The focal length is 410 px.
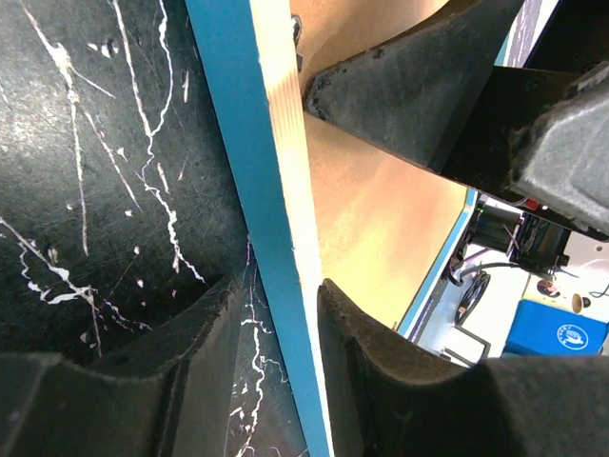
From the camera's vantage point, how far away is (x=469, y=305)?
3.425ft

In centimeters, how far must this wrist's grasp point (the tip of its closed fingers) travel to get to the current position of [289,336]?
4.8

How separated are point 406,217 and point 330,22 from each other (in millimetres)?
162

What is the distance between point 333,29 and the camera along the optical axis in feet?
0.45

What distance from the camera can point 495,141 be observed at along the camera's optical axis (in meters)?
0.17

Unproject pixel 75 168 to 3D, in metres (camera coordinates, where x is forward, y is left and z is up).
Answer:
(0.086, 0.049, 0.013)

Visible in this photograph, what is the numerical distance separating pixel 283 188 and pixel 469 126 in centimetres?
9.4

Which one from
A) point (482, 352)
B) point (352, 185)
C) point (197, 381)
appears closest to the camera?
point (197, 381)

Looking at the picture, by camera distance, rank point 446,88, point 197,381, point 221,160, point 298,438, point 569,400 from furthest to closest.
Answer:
point 298,438 > point 446,88 > point 221,160 > point 197,381 > point 569,400

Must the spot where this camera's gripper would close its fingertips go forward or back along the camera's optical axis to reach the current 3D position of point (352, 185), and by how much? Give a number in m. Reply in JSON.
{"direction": "forward", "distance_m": 0.042}

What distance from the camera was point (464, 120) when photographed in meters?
0.17

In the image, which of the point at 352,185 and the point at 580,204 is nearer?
the point at 580,204

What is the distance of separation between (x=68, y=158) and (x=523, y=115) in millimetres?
155

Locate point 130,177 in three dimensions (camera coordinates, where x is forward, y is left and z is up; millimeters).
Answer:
(99, 43, 12)

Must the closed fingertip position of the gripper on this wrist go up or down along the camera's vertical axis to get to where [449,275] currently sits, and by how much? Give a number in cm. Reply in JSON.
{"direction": "down", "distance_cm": 4.3}

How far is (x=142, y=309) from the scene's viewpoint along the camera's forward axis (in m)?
0.12

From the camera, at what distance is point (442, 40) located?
147 mm

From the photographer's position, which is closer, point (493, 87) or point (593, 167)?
point (593, 167)

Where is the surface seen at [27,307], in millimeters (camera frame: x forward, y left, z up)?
(86, 60, -17)

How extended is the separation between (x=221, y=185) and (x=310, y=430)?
19.8 cm

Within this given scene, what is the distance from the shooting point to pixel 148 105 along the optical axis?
9.7cm

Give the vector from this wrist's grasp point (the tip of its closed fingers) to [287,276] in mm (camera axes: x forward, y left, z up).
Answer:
(7, -4, 1)

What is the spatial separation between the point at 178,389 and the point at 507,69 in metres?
0.17

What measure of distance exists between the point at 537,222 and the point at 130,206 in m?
0.58

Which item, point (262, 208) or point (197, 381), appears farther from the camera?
point (262, 208)

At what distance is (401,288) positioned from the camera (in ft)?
1.07

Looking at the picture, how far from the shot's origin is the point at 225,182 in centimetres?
13.0
